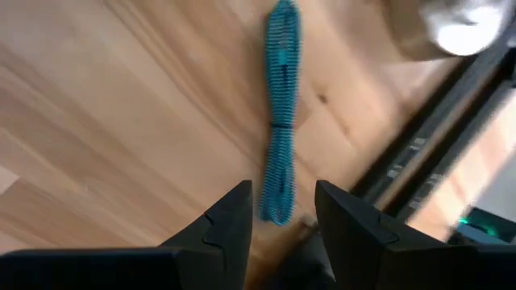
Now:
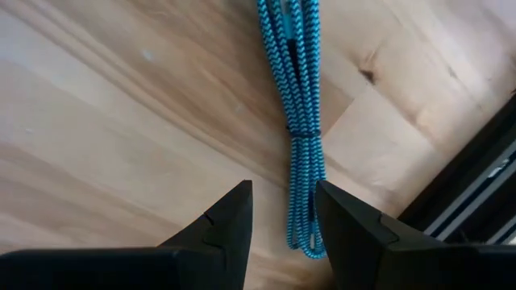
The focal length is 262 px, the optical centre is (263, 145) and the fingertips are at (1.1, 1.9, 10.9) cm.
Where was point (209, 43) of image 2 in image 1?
[231, 58]
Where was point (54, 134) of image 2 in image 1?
[108, 97]
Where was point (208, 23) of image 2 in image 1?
[234, 47]
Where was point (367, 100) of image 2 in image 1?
[320, 114]
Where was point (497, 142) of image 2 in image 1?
[396, 155]
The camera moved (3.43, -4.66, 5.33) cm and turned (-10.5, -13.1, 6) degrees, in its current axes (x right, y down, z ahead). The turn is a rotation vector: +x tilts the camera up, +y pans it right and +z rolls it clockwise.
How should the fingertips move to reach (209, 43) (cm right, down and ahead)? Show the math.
Same point in image 1: (231, 58)
Lens distortion: small
With the camera's turn undone = (231, 58) rotated by (10.5, 13.1, -6) degrees = (279, 2)
Disparity in x = 279 − 209 = 70 px
Pixels from centre = 279 − 263 = 16 px
Depth = (focal length × move right − pixels from centre × move ahead) ÷ disparity = (262 × 3.43 − 16 × 5.33) ÷ 70 = (898.66 − 85.28) ÷ 70 = 813.38 ÷ 70 = 11.6 cm
Right of the camera = (x − centre x) × depth ÷ focal length = (209 − 263) × 11.6 ÷ 262 = -2.4 cm
Down from the camera = (y − centre y) × depth ÷ focal length = (43 − 145) × 11.6 ÷ 262 = -4.5 cm
From the fingertips = (right, down, depth) − fingertips = (-2.4, -4.5, 11.6) − (1.1, 1.9, 10.9) = (-3.5, -6.4, 0.7) cm
Between the fingers? no
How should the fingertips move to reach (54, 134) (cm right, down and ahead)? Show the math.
Same point in image 1: (108, 97)
Lens distortion: small
With the camera's turn undone = (108, 97) rotated by (10.5, 13.1, -6) degrees = (169, 66)
Disparity in x = 169 − 54 = 115 px
Pixels from centre = 169 − 263 = -94 px
Depth = (focal length × move right − pixels from centre × move ahead) ÷ disparity = (262 × 3.43 − (-94) × 5.33) ÷ 115 = (898.66 − (-501.02)) ÷ 115 = 1399.68 ÷ 115 = 12.2 cm
Right of the camera ≈ -9.9 cm
Down from the camera ≈ -0.5 cm
From the fingertips = (right, down, depth) − fingertips = (-9.9, -0.5, 12.2) − (1.1, 1.9, 10.9) = (-11.0, -2.4, 1.3) cm
Between the fingers? no
